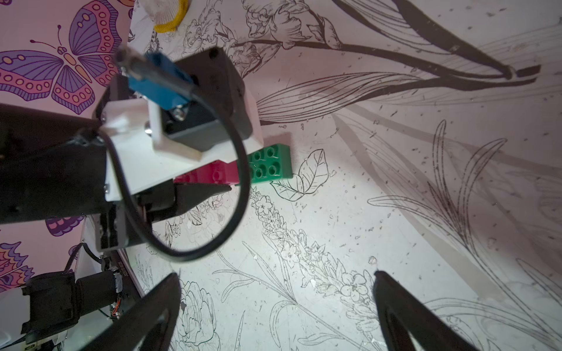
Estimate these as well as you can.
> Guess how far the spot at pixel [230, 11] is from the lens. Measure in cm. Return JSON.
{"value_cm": 26.0}
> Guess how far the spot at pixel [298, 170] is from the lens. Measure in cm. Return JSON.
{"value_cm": 19.4}
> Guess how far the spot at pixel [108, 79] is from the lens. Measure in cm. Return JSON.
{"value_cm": 52.2}
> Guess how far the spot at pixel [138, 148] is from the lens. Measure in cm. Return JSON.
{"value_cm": 9.0}
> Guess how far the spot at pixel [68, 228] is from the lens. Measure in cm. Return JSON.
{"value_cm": 57.9}
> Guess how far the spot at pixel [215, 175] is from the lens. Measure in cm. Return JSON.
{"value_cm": 19.0}
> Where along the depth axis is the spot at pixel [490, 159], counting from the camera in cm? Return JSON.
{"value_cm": 12.0}
